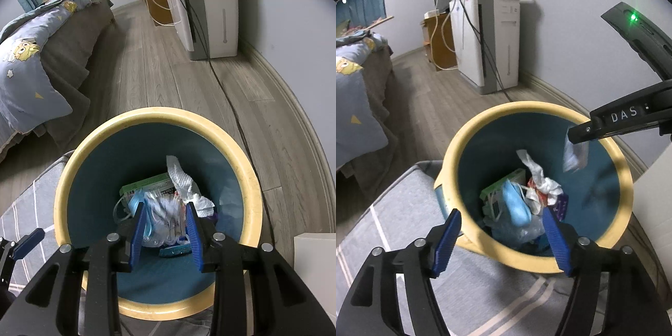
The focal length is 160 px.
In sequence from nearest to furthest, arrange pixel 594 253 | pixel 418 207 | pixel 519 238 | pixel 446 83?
pixel 594 253 → pixel 418 207 → pixel 519 238 → pixel 446 83

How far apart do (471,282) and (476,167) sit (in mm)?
181

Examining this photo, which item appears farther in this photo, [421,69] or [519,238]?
[421,69]

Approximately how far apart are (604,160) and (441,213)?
0.841 feet

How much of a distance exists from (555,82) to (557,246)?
0.76 metres

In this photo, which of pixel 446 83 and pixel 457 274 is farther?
pixel 446 83

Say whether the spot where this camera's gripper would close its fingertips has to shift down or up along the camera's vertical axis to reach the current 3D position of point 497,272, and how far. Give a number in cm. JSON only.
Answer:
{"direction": "down", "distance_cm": 7.3}

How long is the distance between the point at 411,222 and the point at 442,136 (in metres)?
0.48

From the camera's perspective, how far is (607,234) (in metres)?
0.14

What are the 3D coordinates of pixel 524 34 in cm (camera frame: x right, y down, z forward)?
(10.9, -69.3, 60.5)

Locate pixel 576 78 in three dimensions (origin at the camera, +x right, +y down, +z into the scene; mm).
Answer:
(303, -372, 539)

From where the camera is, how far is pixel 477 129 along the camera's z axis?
0.767ft

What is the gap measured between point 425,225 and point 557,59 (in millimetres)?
752

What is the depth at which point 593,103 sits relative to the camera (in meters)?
0.54

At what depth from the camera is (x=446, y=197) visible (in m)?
0.16

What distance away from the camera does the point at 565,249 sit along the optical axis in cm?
7.0

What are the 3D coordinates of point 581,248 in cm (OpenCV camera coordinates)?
(4.0, 4.1, 6.7)

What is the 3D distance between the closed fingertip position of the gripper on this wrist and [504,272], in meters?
0.07

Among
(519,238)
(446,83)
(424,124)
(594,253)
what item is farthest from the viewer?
(446,83)

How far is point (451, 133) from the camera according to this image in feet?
1.98

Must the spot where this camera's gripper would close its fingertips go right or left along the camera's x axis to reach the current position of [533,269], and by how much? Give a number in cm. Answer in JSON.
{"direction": "right", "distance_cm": 2.7}

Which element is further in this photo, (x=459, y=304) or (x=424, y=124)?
(x=424, y=124)

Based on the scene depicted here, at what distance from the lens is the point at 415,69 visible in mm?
1197

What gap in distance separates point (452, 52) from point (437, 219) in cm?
131.2

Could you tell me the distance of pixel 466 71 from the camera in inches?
31.38

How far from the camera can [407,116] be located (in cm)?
69.4

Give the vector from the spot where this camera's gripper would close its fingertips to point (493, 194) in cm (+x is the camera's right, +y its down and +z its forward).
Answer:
(-1.8, 1.4, 17.6)
